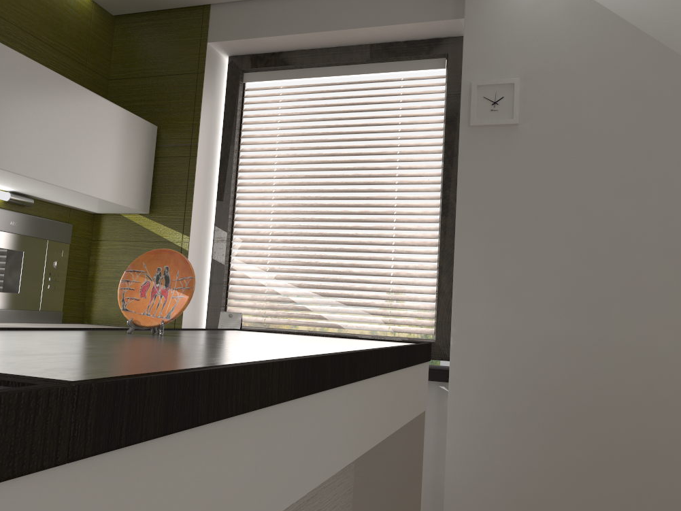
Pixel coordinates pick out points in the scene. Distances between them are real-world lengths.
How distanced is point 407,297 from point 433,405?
0.51 meters

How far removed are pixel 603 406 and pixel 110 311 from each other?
2.20m

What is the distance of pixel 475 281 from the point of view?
2.29m

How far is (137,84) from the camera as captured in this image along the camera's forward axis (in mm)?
3031

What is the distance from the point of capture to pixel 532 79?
2.31 meters

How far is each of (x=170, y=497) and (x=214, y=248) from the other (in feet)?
8.14

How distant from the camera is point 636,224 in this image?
2.14 m

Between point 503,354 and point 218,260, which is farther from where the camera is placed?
point 218,260

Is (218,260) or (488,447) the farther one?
(218,260)

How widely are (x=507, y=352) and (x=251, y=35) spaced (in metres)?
1.86

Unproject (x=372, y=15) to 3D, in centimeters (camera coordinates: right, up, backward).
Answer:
(14, 106, -268)

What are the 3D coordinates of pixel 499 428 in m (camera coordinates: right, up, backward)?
(0.58, -0.63, -2.20)

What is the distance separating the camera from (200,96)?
2.90 metres

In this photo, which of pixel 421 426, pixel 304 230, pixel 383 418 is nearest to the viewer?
pixel 383 418

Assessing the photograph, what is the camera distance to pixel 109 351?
78cm

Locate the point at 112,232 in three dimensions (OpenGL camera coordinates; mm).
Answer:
(-1121, 114, -2971)

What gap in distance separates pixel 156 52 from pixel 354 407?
8.25 ft

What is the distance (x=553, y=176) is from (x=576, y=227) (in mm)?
210

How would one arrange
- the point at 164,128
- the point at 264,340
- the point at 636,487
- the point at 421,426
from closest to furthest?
1. the point at 264,340
2. the point at 421,426
3. the point at 636,487
4. the point at 164,128

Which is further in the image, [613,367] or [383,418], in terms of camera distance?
[613,367]

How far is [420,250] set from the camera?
269cm

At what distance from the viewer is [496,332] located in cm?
224

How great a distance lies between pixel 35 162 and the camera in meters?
2.24
